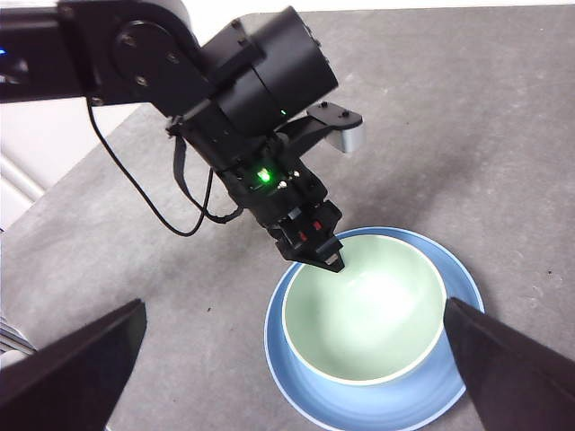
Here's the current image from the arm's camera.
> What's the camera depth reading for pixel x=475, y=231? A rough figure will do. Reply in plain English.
Close to 41 centimetres.
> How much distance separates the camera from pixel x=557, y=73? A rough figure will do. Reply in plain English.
51 centimetres from the camera.
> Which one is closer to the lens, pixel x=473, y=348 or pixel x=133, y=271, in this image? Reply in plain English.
Pretty sure it's pixel x=473, y=348.
